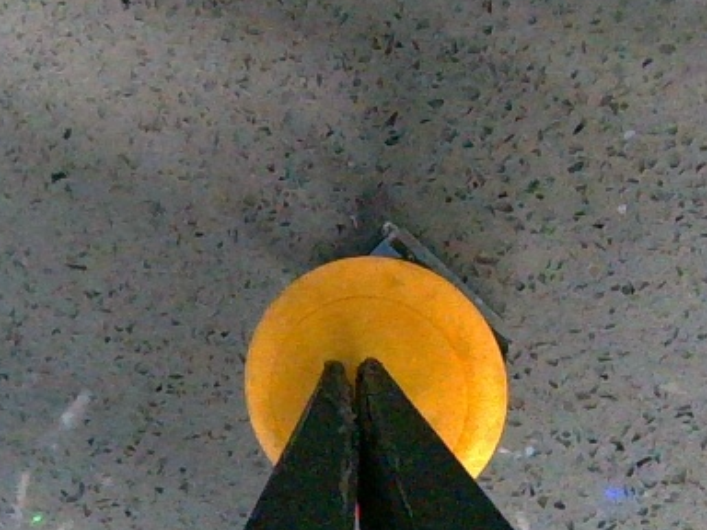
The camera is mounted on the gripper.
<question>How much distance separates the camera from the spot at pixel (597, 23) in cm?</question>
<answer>approximately 14.9 cm</answer>
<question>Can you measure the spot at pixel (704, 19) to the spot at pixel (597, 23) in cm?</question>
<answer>approximately 2.0 cm</answer>
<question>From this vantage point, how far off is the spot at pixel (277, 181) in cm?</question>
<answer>approximately 16.2 cm</answer>
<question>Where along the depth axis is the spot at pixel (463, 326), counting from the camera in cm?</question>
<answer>approximately 10.5 cm</answer>
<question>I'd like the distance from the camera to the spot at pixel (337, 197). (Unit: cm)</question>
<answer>approximately 16.0 cm</answer>
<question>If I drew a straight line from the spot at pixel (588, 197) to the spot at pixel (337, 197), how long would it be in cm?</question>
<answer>approximately 5.2 cm</answer>
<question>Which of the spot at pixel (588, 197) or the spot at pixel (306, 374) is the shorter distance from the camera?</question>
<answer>the spot at pixel (306, 374)</answer>
